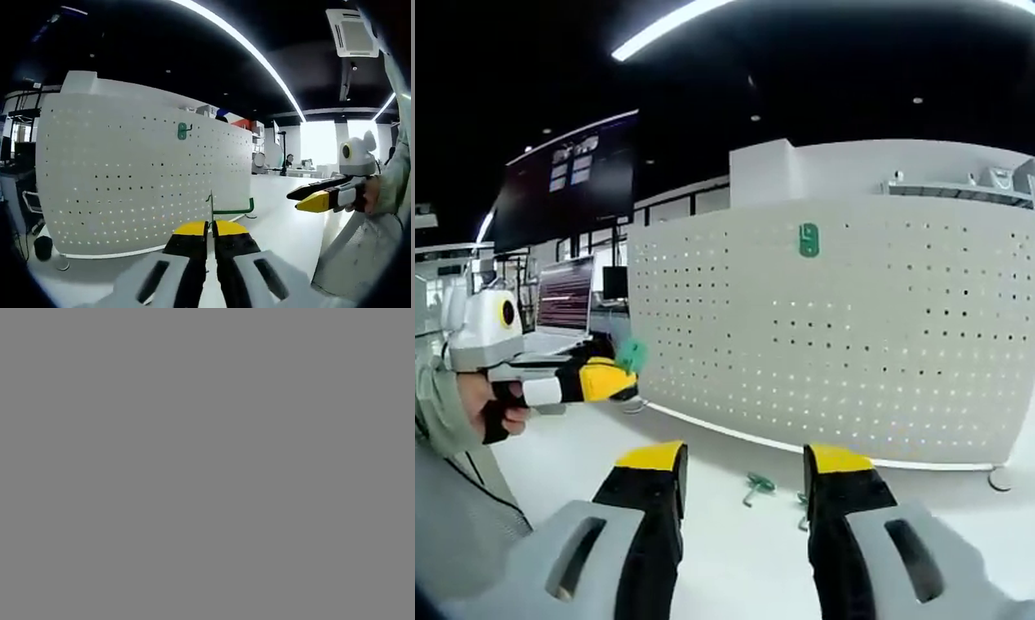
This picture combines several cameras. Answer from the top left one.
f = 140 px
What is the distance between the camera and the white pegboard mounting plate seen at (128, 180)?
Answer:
248 millimetres
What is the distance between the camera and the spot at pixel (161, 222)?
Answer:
297 millimetres
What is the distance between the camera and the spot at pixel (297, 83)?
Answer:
2533 millimetres
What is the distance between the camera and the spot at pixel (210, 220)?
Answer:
408 millimetres
